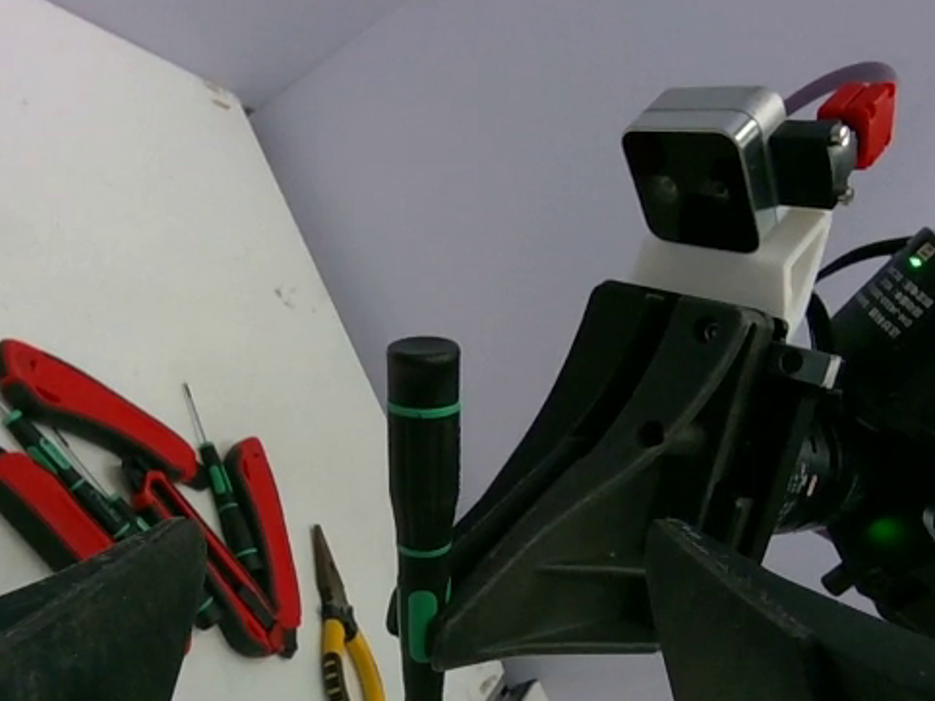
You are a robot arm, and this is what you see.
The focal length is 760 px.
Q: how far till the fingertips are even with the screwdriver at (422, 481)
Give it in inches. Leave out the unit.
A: 0.5
